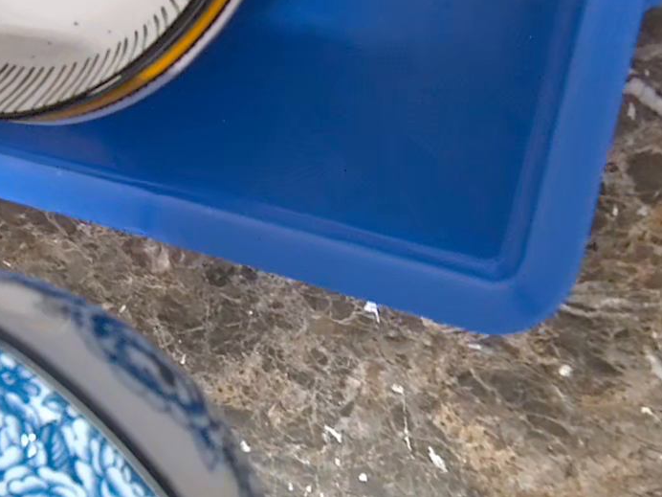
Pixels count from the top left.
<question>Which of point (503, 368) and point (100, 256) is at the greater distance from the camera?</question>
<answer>Point (100, 256) is further.</answer>
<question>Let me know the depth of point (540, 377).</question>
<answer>Somewhere near 9.5 inches.</answer>
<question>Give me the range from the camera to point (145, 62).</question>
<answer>Its depth is about 8.4 inches.</answer>
